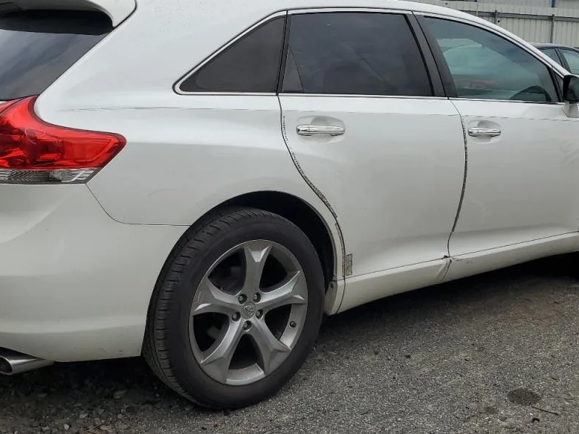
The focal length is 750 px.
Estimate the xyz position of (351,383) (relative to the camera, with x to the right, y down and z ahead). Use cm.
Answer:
(25, 68, 315)

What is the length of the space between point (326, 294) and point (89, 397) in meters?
1.04

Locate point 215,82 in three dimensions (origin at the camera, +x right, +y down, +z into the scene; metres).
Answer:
(-0.28, -0.51, 2.81)

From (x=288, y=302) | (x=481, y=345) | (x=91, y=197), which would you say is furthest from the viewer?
(x=481, y=345)

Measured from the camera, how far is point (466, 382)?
3177 mm

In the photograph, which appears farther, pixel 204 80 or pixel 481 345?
pixel 481 345

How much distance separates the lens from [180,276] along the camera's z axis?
8.63 ft

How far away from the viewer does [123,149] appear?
2485mm

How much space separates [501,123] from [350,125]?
98cm

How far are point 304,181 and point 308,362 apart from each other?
880 mm

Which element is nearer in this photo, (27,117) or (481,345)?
(27,117)

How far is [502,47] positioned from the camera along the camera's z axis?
3.96 meters

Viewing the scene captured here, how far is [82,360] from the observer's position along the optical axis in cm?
266

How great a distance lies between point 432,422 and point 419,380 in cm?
35

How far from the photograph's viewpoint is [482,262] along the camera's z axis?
375 centimetres

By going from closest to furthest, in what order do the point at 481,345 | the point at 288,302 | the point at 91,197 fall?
the point at 91,197 → the point at 288,302 → the point at 481,345

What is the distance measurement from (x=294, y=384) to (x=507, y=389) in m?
0.87

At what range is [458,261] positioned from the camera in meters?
3.62

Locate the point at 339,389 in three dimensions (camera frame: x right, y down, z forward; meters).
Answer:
(0.20, 0.70, 3.10)

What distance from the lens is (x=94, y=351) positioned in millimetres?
2600

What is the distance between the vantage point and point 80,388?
3.06 meters

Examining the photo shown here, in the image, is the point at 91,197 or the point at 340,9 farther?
the point at 340,9

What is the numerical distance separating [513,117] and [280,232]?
156cm
